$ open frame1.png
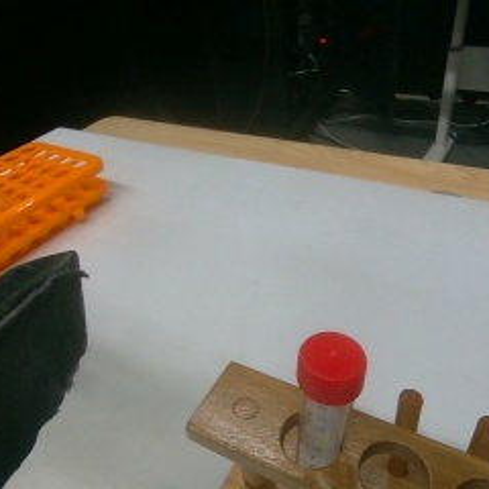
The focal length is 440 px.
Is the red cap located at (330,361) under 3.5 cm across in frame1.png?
yes
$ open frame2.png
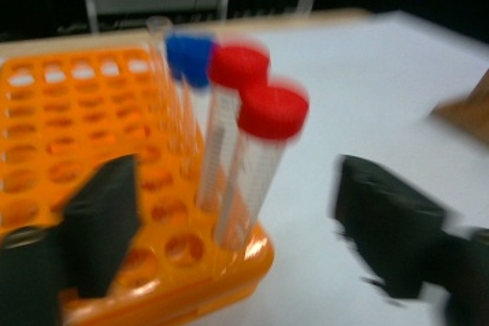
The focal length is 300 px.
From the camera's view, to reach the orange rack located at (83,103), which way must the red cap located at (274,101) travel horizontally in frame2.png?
left
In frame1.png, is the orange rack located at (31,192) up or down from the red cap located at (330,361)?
up
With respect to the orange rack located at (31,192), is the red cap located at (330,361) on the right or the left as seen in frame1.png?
right
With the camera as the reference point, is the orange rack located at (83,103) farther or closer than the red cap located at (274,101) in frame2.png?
farther
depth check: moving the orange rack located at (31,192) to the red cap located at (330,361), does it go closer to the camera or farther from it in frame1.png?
closer
